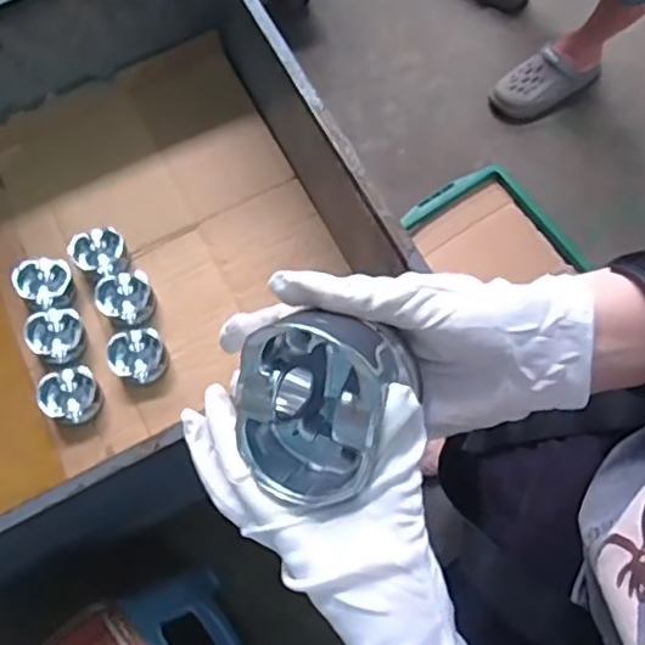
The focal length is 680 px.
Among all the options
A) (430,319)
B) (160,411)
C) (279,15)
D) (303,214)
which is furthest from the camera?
(279,15)

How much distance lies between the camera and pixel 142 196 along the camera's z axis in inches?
47.36

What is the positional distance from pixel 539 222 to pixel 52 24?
1008 mm

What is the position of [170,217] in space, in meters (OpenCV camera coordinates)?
(-0.264, -0.183, 1.188)

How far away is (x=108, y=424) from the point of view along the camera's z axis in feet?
3.469

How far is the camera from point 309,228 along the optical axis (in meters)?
1.197

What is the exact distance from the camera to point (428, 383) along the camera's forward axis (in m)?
0.332

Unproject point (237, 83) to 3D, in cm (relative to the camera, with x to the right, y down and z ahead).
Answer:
(-15.5, -43.9, 125.4)

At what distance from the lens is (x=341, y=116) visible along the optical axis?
1.693m

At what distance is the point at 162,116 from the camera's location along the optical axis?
1258 millimetres

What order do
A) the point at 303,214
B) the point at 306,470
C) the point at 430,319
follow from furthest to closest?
the point at 303,214 > the point at 306,470 > the point at 430,319

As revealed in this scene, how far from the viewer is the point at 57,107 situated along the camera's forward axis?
1210 millimetres

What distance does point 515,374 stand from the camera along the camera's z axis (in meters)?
0.315

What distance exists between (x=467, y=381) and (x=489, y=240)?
1181 mm

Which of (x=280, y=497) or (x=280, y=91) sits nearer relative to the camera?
(x=280, y=497)

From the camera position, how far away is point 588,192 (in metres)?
1.519

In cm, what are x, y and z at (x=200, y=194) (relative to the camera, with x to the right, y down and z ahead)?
(-21.4, -22.4, 119.3)

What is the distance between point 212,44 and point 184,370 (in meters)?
0.580

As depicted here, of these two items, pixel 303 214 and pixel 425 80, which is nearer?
pixel 303 214

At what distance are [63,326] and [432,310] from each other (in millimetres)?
892

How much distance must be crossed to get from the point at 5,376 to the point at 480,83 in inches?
52.48

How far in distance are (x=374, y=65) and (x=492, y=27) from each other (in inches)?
12.54

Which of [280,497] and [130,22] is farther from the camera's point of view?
[130,22]
